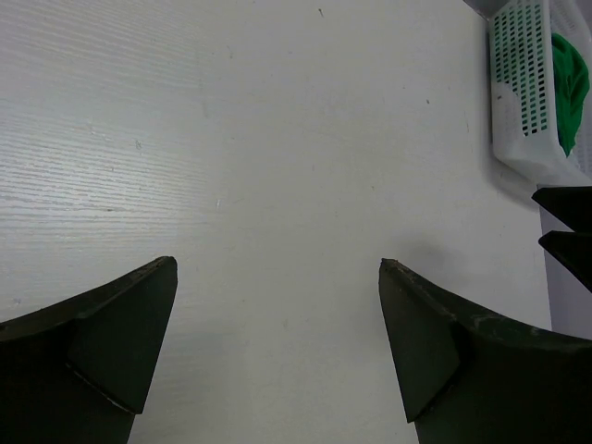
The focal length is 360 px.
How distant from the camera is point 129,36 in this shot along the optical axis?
10.35 inches

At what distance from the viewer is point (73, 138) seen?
23.5 cm

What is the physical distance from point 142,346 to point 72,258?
0.144m

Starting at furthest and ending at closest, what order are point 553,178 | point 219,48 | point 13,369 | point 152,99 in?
point 553,178
point 219,48
point 152,99
point 13,369

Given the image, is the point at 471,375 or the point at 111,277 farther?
the point at 111,277

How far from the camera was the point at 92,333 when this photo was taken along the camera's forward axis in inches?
3.46

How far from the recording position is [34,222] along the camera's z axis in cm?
21.8

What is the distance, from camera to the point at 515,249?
25.01 inches

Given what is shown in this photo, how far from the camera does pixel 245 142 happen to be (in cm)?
31.5

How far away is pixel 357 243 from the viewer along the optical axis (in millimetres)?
388

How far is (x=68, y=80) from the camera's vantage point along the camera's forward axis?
0.236 metres

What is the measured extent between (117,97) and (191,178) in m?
0.075

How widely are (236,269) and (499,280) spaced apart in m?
0.480

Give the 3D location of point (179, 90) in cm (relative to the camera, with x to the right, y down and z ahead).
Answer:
(-8.5, -10.6, 28.3)

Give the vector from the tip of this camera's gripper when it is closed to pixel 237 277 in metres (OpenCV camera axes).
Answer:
(-0.037, 0.026, 0.148)

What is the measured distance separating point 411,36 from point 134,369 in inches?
21.06

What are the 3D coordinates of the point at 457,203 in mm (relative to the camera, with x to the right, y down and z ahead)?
(245, -33, 525)

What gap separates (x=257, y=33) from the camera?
33.5 centimetres

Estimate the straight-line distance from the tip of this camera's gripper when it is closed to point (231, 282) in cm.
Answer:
15.3

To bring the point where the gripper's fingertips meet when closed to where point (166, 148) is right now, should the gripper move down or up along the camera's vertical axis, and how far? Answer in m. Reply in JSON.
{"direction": "up", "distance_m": 0.075}

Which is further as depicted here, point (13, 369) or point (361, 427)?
point (361, 427)

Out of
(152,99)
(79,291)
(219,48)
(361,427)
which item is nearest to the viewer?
(79,291)

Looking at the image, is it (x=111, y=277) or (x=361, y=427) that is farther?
(x=361, y=427)

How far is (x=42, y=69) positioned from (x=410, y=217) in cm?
39.1

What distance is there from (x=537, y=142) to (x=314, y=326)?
0.452 meters

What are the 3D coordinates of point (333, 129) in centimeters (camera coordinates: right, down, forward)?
(4.7, -10.1, 38.3)

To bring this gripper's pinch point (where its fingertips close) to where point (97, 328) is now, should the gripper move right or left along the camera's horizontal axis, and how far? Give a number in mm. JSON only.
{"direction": "left", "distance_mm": 43}
